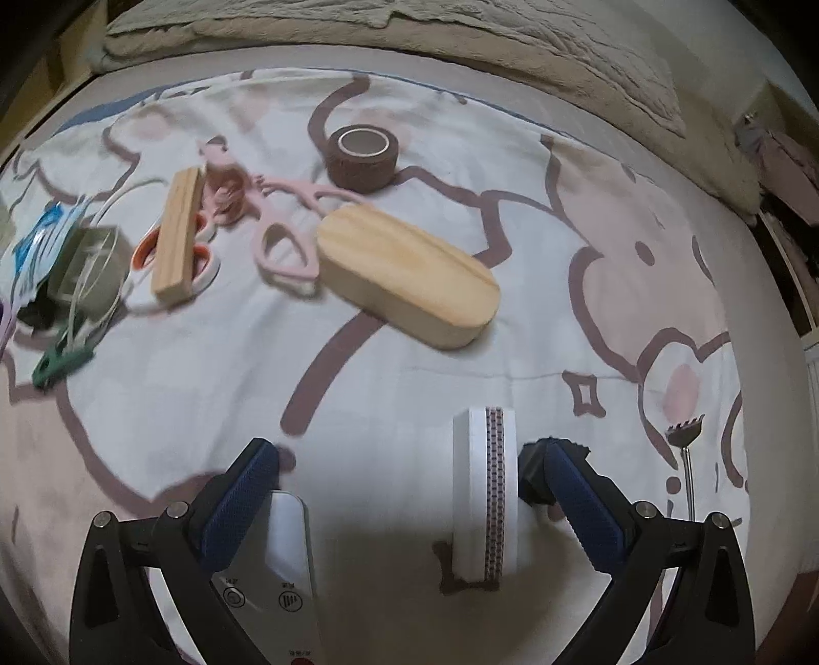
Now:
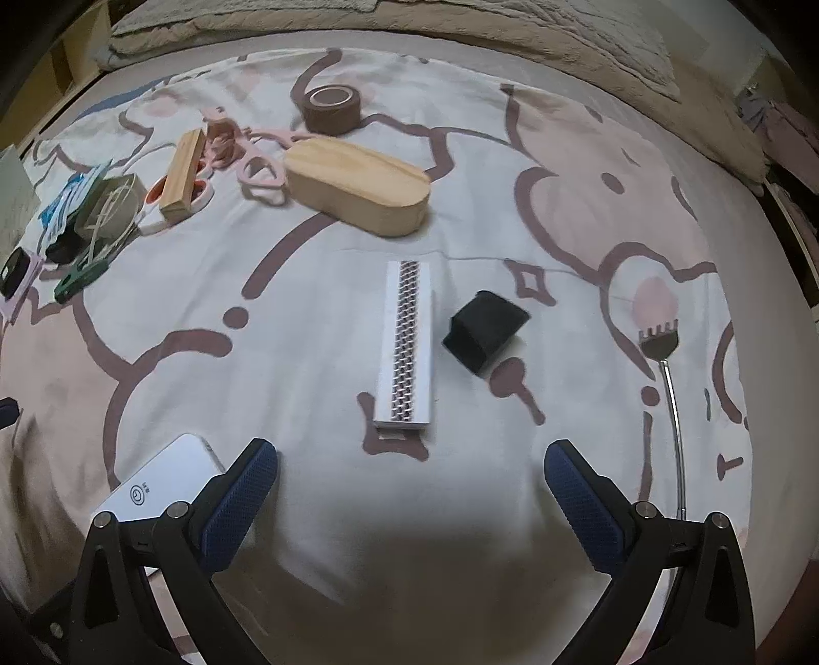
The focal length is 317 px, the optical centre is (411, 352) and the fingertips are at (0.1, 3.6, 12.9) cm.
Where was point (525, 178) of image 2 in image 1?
[577, 264]
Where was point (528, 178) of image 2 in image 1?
[580, 263]
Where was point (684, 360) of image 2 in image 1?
[702, 442]
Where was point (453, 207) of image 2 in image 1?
[511, 308]
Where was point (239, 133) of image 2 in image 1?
[249, 183]
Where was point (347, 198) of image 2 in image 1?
[405, 306]
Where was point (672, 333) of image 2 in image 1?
[697, 425]
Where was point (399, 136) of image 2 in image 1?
[444, 203]
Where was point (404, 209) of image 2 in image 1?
[475, 327]
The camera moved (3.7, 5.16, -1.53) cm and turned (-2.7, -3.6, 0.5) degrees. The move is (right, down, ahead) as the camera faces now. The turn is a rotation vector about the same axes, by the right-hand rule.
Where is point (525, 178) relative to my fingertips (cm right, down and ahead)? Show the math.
Match in image 1: (577, 264)
Lens distortion: noticeable, but triangulation still works here
Corrected for the turn = (577, 264) rotated by (2.7, 3.6, -0.5) degrees = (605, 243)
Shift in x = 605 − 525 = 80 px
Pixels from centre = 605 − 411 = 194 px
Depth = (focal length × move right − pixels from centre × move ahead) ÷ shift = (317 × 3.7 − 194 × (-1.53)) ÷ 80 = (1172.9 − (-296.82)) ÷ 80 = 1469.72 ÷ 80 = 18.4 cm
Right of the camera ≈ 7.8 cm
Down from the camera ≈ -12.0 cm
From the fingertips = (right, down, depth) − fingertips = (7.8, -12.0, 18.4) − (0.1, 3.6, 12.9) = (7.7, -15.6, 5.5) cm
Is that point where the fingertips would close? no
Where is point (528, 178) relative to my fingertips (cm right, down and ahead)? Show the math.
Match in image 1: (580, 263)
Lens distortion: noticeable, but triangulation still works here
Corrected for the turn = (580, 263) rotated by (2.7, 3.6, -0.5) degrees = (608, 241)
Shift in x = 608 − 528 = 80 px
Pixels from centre = 608 − 411 = 197 px
Depth = (focal length × move right − pixels from centre × move ahead) ÷ shift = (317 × 3.7 − 197 × (-1.53)) ÷ 80 = (1172.9 − (-301.41)) ÷ 80 = 1474.31 ÷ 80 = 18.4 cm
Right of the camera ≈ 8.0 cm
Down from the camera ≈ -12.0 cm
From the fingertips = (right, down, depth) − fingertips = (8.0, -12.0, 18.4) − (0.1, 3.6, 12.9) = (7.9, -15.6, 5.5) cm
Is that point where the fingertips would close? no
